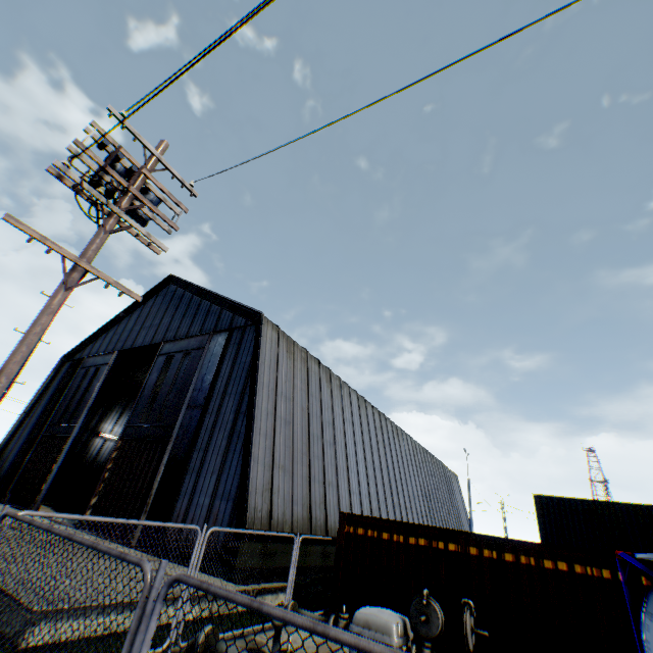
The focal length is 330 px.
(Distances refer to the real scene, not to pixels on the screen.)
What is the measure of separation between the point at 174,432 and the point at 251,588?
8.39 m

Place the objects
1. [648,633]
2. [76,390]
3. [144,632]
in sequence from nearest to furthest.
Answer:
[144,632] < [648,633] < [76,390]

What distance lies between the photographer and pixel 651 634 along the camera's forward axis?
4.94 m

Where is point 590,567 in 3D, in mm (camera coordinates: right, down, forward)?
(6526, 5970, 8078)

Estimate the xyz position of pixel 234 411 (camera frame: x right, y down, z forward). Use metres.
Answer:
(-4.26, 3.93, 15.06)

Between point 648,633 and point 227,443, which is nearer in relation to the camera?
point 648,633

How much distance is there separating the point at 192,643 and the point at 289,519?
33.5 feet

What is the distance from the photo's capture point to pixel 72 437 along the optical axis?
69.1ft

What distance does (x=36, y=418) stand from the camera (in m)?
25.7

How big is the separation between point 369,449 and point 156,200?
21.3 m

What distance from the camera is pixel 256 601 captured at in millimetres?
2258

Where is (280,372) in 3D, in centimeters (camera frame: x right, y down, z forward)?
(-239, 239, 1678)

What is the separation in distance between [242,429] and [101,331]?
2094 cm

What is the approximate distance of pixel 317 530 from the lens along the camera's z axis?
1509 centimetres

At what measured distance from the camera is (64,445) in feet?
69.3

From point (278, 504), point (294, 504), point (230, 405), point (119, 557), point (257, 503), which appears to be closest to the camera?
point (119, 557)

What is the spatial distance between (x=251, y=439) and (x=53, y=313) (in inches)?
364

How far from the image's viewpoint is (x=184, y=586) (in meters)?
6.73

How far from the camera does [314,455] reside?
1702 centimetres

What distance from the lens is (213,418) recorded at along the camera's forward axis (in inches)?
611

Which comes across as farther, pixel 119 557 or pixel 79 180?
pixel 79 180

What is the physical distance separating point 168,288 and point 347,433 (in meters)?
17.5

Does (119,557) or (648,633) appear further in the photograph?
(648,633)
